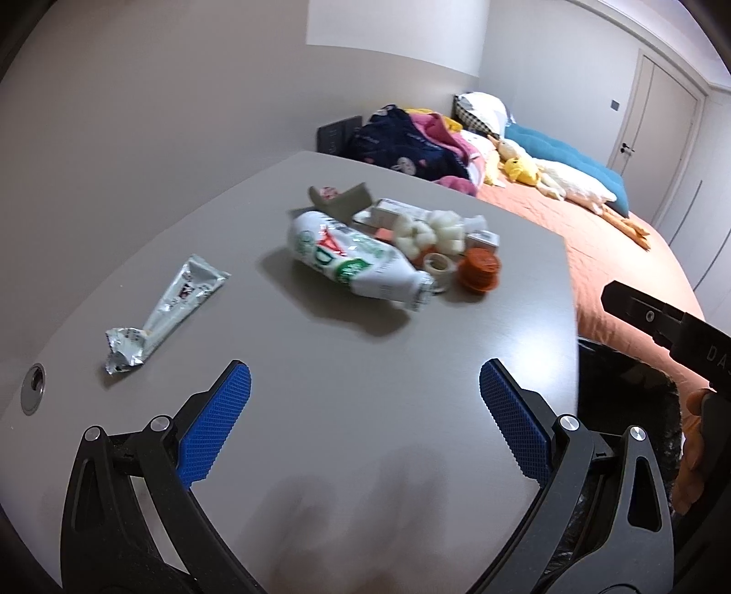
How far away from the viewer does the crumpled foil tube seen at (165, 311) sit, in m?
0.200
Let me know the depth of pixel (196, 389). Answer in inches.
6.8
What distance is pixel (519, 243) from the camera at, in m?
0.337
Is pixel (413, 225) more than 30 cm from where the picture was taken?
No
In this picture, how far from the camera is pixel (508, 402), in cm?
8.3
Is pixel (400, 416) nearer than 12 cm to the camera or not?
No
